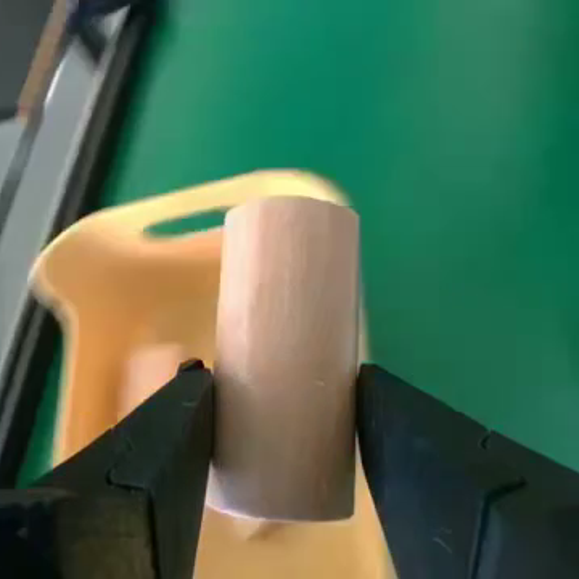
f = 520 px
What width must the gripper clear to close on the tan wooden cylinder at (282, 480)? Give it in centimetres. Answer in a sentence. My estimate is 2.8cm.
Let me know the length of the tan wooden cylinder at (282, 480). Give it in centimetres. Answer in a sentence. It measures roughly 6.0cm.
